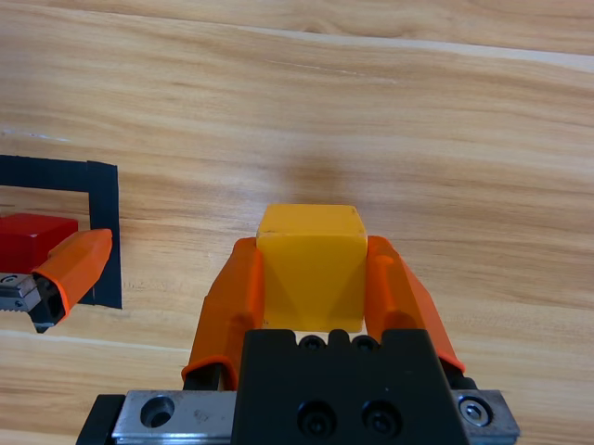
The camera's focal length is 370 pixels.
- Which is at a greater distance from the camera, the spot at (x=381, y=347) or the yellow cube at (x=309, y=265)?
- the yellow cube at (x=309, y=265)
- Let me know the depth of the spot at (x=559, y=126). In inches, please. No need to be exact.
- ~9 inches
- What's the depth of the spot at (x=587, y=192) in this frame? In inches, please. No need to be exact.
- ~9 inches
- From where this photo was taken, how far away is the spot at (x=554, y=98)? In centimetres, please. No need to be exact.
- ~21 centimetres
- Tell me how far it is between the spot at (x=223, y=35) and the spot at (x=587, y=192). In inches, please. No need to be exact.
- ~10 inches
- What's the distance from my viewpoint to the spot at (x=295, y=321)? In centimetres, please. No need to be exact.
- ~14 centimetres
